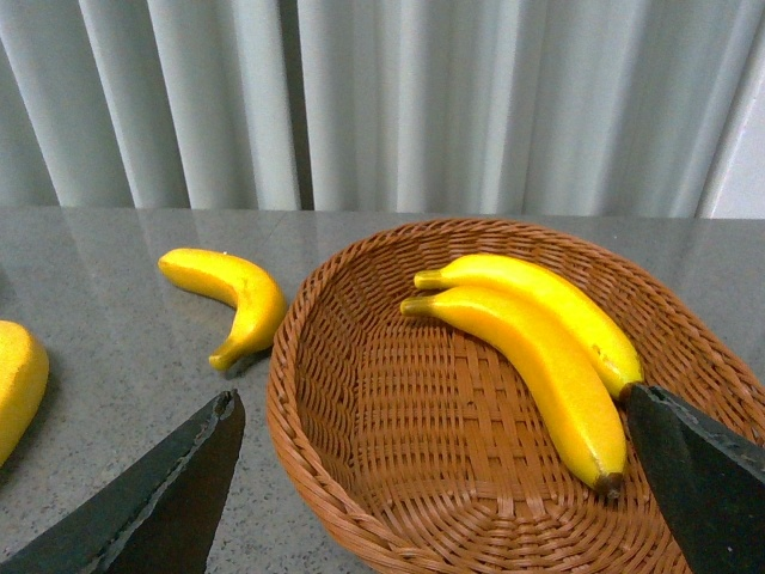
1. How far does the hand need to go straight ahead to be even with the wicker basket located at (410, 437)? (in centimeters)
Estimated 12.5 cm.
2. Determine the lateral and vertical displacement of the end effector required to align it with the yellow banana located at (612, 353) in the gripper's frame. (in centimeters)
You'd move 13.5 cm right and 11.1 cm down.
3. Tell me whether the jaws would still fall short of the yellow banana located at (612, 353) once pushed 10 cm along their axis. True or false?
True
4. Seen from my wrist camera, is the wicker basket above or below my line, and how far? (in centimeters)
Jog 14.5 cm down.
